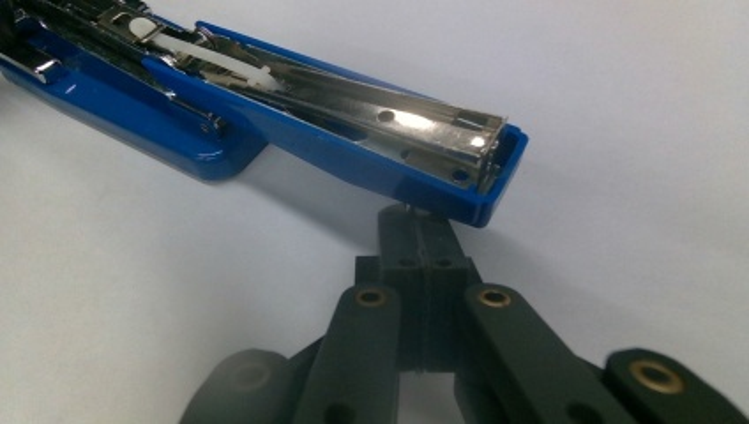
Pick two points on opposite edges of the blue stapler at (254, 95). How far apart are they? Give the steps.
Actual size ≈ 4.4 cm
Edge pixels: (230, 175), (271, 45)
Size in the image = √((271 − 230)² + (175 − 45)²) = 136 px
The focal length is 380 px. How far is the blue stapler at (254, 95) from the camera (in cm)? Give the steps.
Distance from the camera = focal length × actual size ÷ size in the image = 380 × 4.4 ÷ 136 = 12.3 cm
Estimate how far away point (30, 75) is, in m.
0.150
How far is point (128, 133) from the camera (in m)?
0.135
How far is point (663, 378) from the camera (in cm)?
5.2
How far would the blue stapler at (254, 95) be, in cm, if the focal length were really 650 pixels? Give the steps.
Distance from the camera = focal length × actual size ÷ size in the image = 650 × 4.4 ÷ 136 = 21.0 cm
